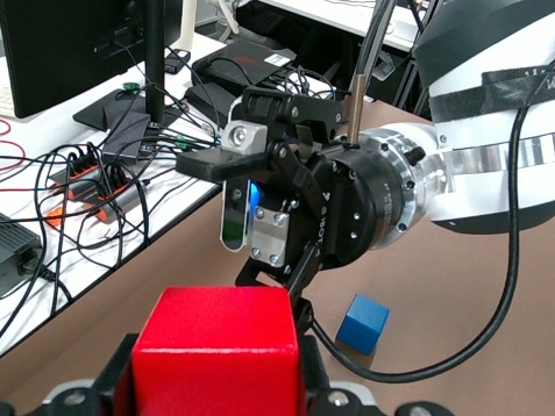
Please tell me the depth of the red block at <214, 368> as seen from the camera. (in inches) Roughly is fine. 5 inches
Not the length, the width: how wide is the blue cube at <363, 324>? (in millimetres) 48 millimetres
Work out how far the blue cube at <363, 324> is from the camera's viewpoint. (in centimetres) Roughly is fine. 59 centimetres
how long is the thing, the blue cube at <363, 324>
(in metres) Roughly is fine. 0.07 metres
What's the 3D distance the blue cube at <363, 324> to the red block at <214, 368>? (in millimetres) 503 millimetres
